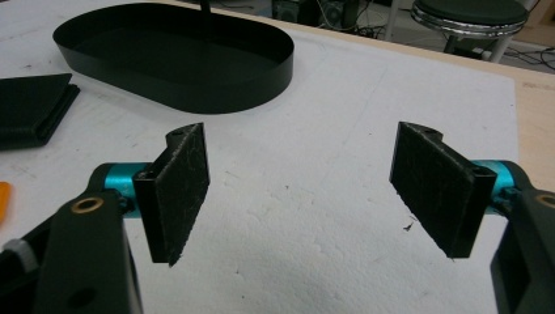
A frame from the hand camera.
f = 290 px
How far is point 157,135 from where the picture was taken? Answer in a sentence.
Point 157,135 is at a depth of 23.8 cm.
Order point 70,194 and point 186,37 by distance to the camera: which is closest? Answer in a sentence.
Of point 70,194 and point 186,37, the lower depth value goes to point 70,194.
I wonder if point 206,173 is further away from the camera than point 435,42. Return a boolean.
false
